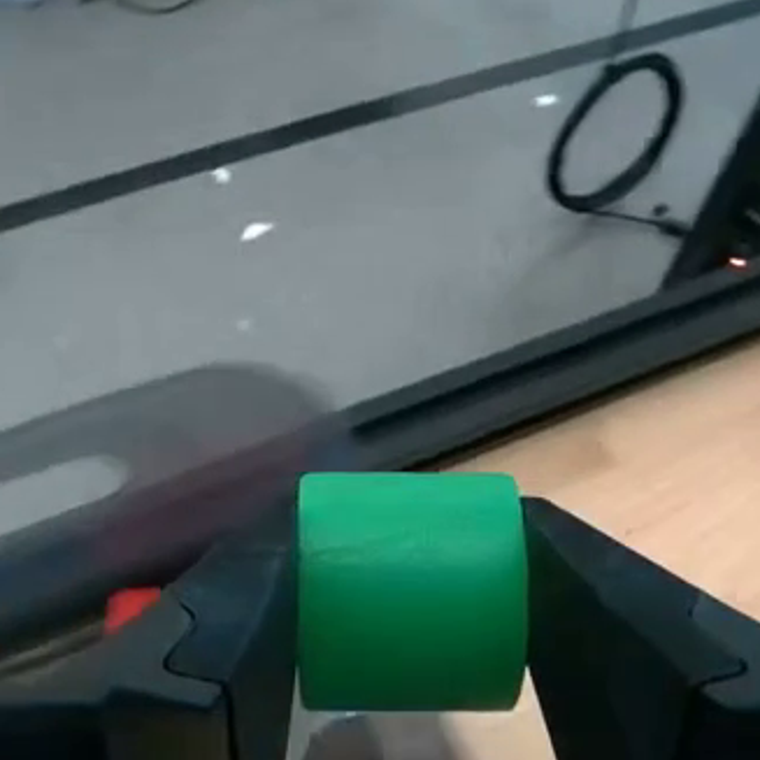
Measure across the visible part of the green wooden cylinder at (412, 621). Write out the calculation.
Real span ≈ 3.1 cm
Opposite edges: (412, 472), (412, 710)
Span in pixels = 710 - 472 = 238 px
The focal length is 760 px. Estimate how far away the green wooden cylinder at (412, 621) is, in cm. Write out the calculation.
Depth = focal length * real span / span in pixels = 760 * 3.1 / 238 = 9.9 cm
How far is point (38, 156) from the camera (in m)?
1.532
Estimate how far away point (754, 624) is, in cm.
6.9
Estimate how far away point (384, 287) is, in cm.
133.4
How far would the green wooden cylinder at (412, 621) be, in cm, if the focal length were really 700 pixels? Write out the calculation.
Depth = focal length * real span / span in pixels = 700 * 3.1 / 238 = 9.1 cm
